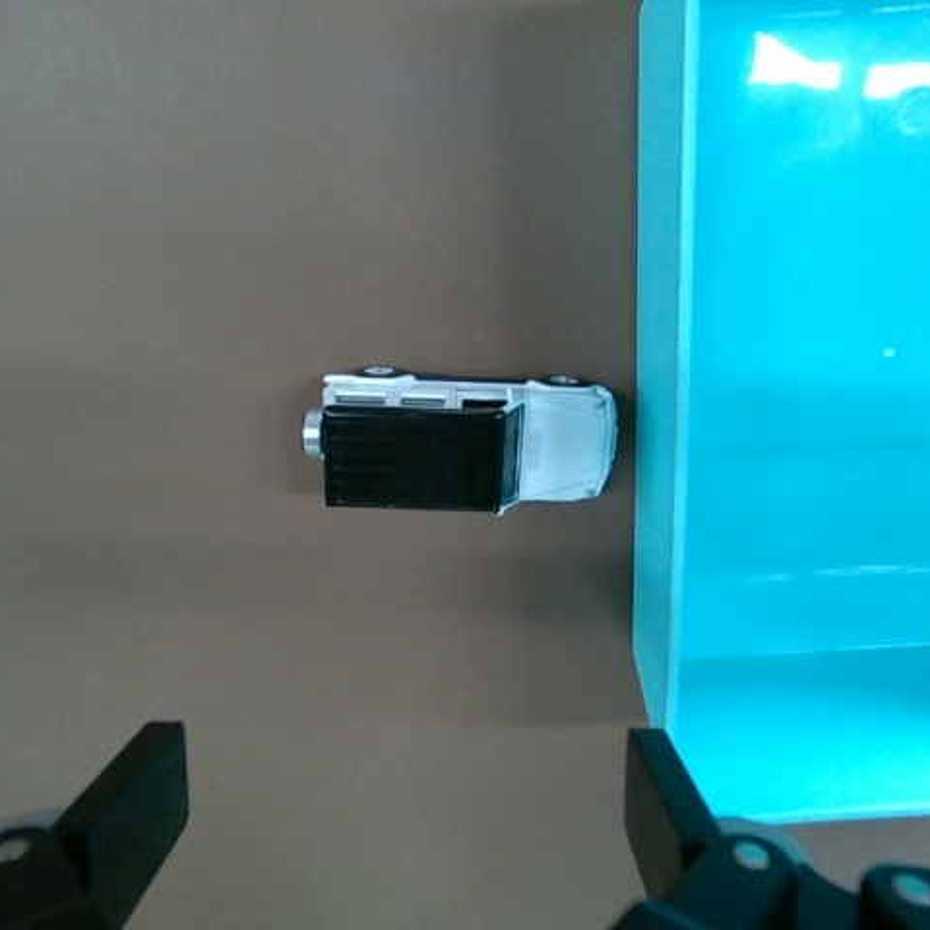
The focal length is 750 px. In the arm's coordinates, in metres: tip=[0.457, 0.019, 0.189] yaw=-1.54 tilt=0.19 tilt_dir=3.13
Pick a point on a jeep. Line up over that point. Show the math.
Jeep: pixel (462, 442)
Spot straight below the gripper: (433, 505)
Error right in the picture ≈ 0.012 m
Error up in the picture ≈ 0.027 m
Picture right, in the arm's axes = (cos(yaw), sin(yaw)) = (cos(-1.54), sin(-1.54)) = (0.031, -1.000)
Picture up, in the arm's axes = (-sin(yaw), cos(yaw)) = (1.000, 0.031)
Move = error right × picture right + error up × picture up = 0.012 × (0.031, -1.000) + 0.027 × (1.000, 0.031) = (0.027, -0.011) m
Goal = tip + move = (0.457, 0.019) + (0.027, -0.011) = (0.484, 0.008) m
Distance to move = √(0.027² + (-0.011)²) = 0.029 m
Lined up to begin with (within 0.02 m)? 0.029 ≥ 0.02, so no
